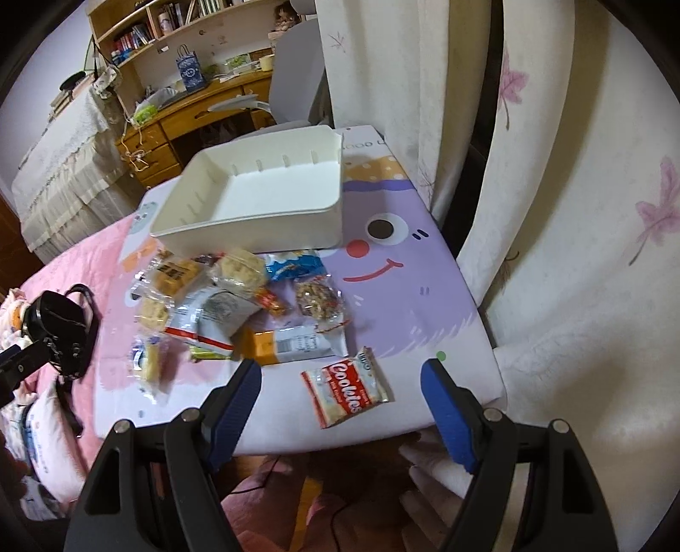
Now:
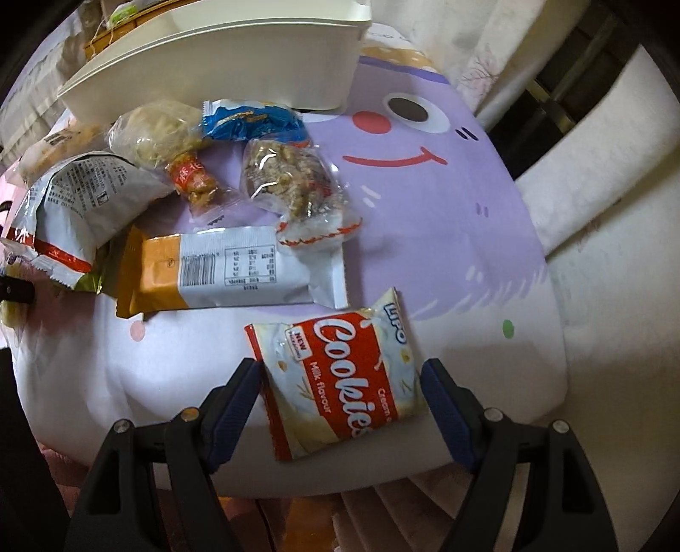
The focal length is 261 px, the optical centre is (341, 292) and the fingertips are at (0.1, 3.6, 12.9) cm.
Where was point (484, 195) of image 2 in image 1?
[427, 279]
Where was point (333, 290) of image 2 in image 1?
[341, 348]
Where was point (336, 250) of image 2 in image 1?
[341, 331]
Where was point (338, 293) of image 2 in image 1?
[343, 350]
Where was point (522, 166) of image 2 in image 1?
[461, 245]
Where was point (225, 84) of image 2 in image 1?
[272, 241]
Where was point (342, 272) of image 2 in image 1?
[344, 341]
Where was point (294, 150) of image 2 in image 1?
[317, 286]
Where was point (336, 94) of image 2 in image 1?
[334, 238]
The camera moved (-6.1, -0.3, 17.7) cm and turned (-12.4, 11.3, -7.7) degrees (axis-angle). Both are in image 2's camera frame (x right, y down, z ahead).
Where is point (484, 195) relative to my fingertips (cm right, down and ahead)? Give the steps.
Match in image 1: (427, 279)
Lens distortion: too large to triangulate
Estimated depth ≈ 18.2 cm
Right of the camera ≈ 12.0 cm
Down from the camera ≈ -8.1 cm
From the fingertips = (right, down, depth) - fingertips = (12.0, -8.1, 18.2) - (0.1, 3.6, 12.9) = (11.9, -11.7, 5.3) cm
Would closing now pinch that exact spot? no
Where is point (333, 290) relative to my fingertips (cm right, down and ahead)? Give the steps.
Match in image 1: (341, 348)
Lens distortion: small
Corrected for the turn = (341, 348) rotated by (12.4, -11.3, 7.7) degrees = (286, 287)
Shift in x = 286 - 333 = -47 px
Pixels from centre = 286 - 341 = -55 px
Depth = (focal length · move right - pixels from centre · move ahead) / shift = (261 · (-6.1) - (-55) · 17.7) / (-47) = (-1592.1 - (-973.5)) / (-47) = -618.6 / (-47) = 13.2 cm
Right of the camera = (x - centre x) · depth / focal length = (333 - 341) · 13.2 / 261 = -0.4 cm
Down from the camera = (y - centre y) · depth / focal length = (290 - 292) · 13.2 / 261 = -0.1 cm
From the fingertips = (right, down, depth) - fingertips = (-0.4, -0.1, 13.2) - (0.1, 3.6, 12.9) = (-0.5, -3.7, 0.3) cm
Would closing now pinch that exact spot? no
